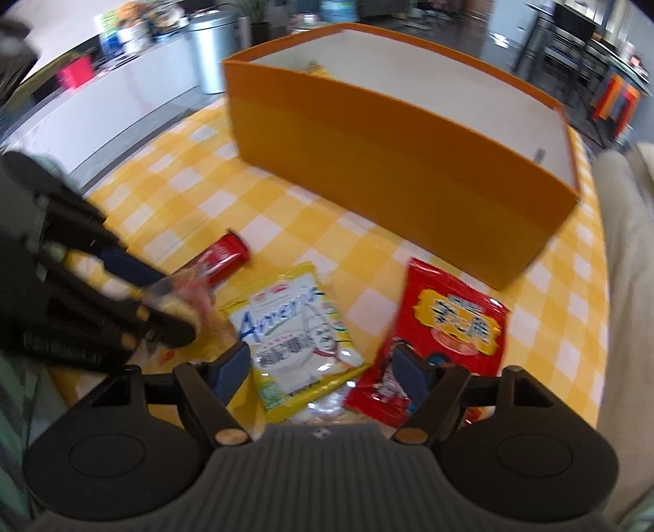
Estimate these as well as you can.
Nearer to camera: point (293,81), or point (487,175)?
=> Point (487,175) is nearer.
Is point (281,374) set back farther from the camera than point (142,402)? Yes or no?
=> yes
Which one's further back, point (69,195) or point (508,200)?
=> The farther one is point (508,200).
Estimate the distance between the camera and point (123,65).
=> 0.89 m or so.
